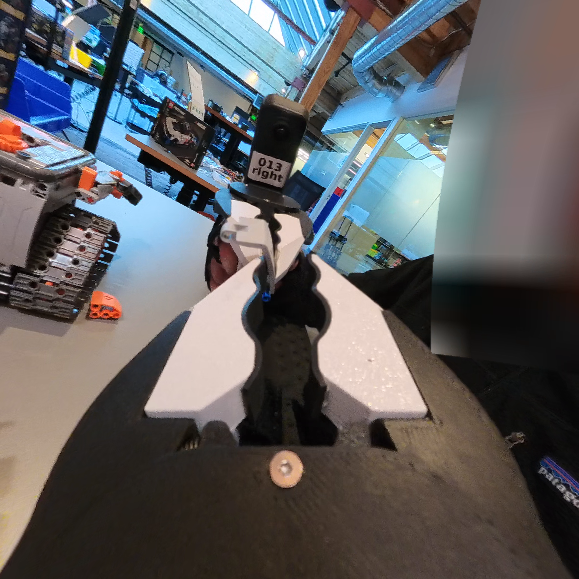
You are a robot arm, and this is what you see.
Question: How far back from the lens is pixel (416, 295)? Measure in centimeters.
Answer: 39.5 centimeters.

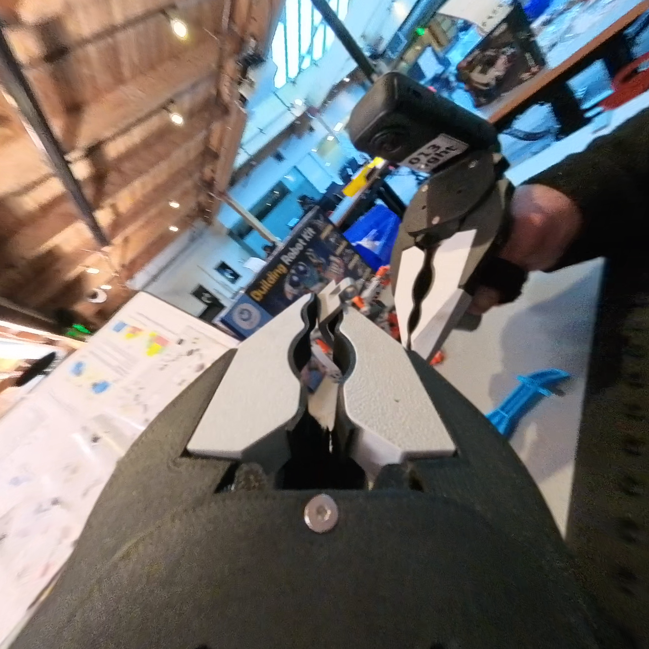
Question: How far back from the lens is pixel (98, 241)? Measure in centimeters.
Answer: 422.1 centimeters.

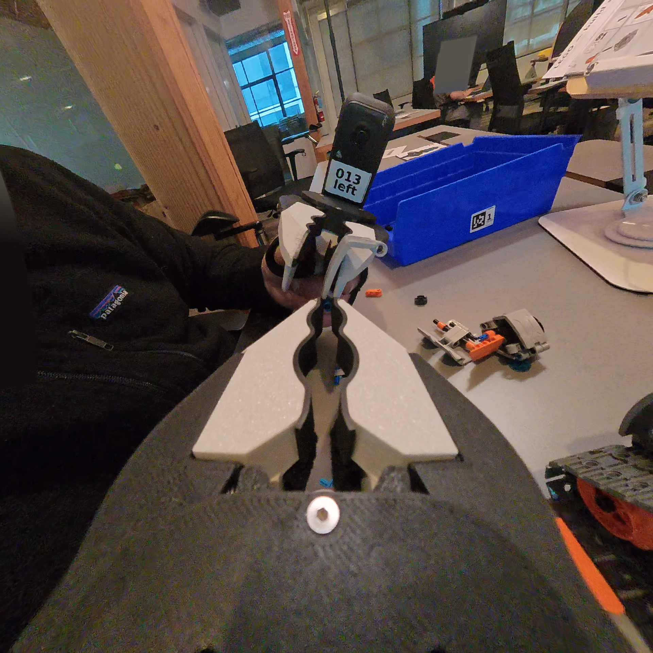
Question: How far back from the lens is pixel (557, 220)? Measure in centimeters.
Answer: 41.2 centimeters.

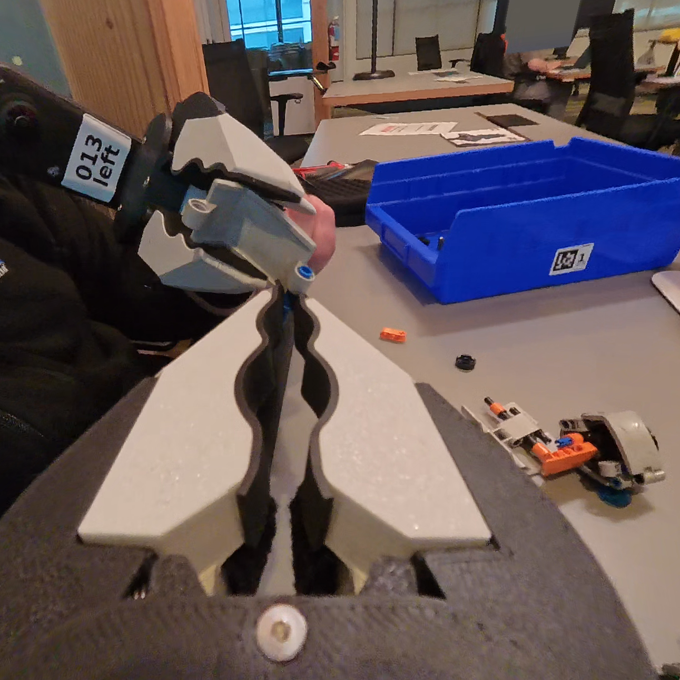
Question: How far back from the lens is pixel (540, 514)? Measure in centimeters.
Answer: 7.2 centimeters.

